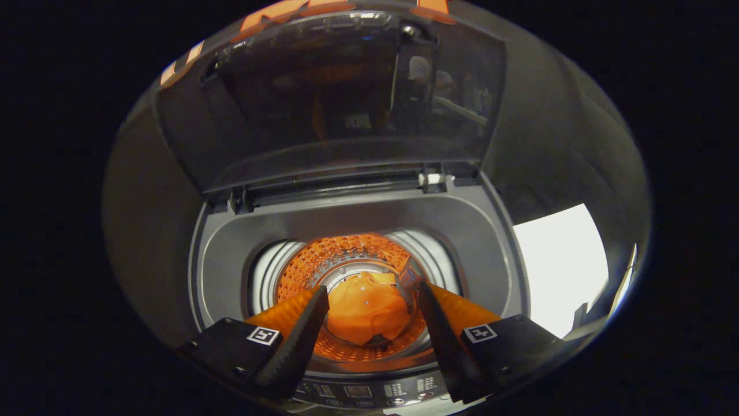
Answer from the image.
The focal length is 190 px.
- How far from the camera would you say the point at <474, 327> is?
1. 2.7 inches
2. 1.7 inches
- 1
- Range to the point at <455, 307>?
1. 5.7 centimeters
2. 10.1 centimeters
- 2
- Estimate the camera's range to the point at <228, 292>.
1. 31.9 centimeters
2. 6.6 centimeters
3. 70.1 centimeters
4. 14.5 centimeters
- 4
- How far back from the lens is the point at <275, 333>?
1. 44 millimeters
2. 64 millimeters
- 2
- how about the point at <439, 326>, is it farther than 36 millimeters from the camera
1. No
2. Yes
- 2
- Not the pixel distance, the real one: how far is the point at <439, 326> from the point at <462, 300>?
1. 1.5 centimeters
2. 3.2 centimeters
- 2
